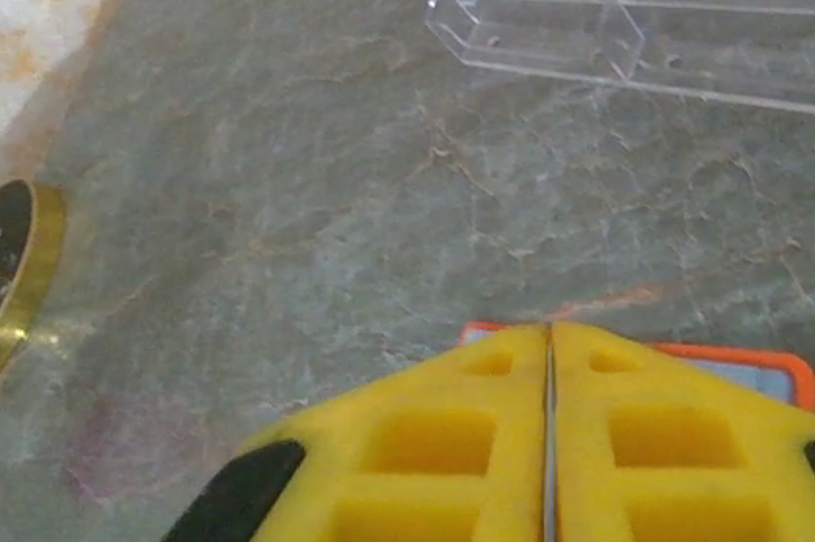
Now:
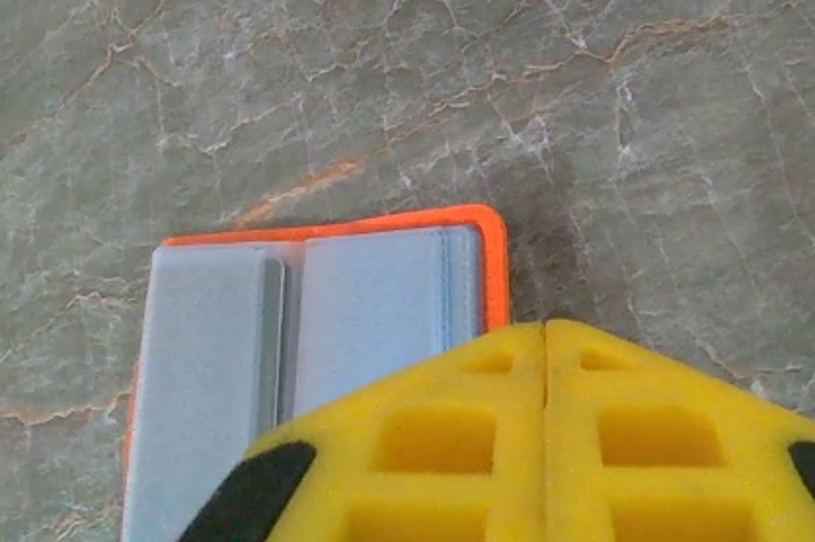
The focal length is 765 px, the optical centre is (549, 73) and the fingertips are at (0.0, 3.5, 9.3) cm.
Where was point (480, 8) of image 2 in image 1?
[779, 180]
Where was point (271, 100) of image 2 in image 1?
[578, 223]
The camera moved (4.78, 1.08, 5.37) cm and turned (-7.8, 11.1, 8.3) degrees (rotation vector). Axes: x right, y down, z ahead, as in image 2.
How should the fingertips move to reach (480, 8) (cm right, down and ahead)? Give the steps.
Same point in image 1: (779, 180)
Lens distortion: small
Corrected for the turn = (779, 180) rotated by (7.8, -11.1, -8.3) degrees = (629, 51)
Disparity in x = 629 - 480 = 149 px
Pixels from centre = 629 - 549 = 80 px
Depth = (focal length · move right - pixels from centre · move ahead) / disparity = (765 · 4.78 - 80 · 5.37) / 149 = (3656.7 - 429.6) / 149 = 3227.1 / 149 = 21.7 cm
Right of the camera = (x - centre x) · depth / focal length = (480 - 549) · 21.7 / 765 = -2.0 cm
Down from the camera = (y - centre y) · depth / focal length = (8 - 73) · 21.7 / 765 = -1.8 cm
Offset = (right, down, depth) - fingertips = (-2.0, -1.8, 21.7) - (0.0, 3.5, 9.3) = (-2.0, -5.3, 12.4) cm
Between the fingers? no
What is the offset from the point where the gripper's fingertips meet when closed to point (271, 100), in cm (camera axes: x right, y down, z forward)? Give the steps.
Same point in image 1: (578, 223)
Lens distortion: small
Corrected for the turn = (578, 223) rotated by (7.8, -11.1, -8.3) degrees = (444, 123)
Disparity in x = 444 - 271 = 173 px
Pixels from centre = 444 - 549 = -105 px
Depth = (focal length · move right - pixels from centre · move ahead) / disparity = (765 · 4.78 - (-105) · 5.37) / 173 = (3656.7 - (-563.85)) / 173 = 4220.55 / 173 = 24.4 cm
Right of the camera = (x - centre x) · depth / focal length = (271 - 549) · 24.4 / 765 = -8.9 cm
Down from the camera = (y - centre y) · depth / focal length = (100 - 73) · 24.4 / 765 = 0.9 cm
Offset = (right, down, depth) - fingertips = (-8.9, 0.9, 24.4) - (0.0, 3.5, 9.3) = (-8.9, -2.6, 15.1) cm
Between the fingers? no
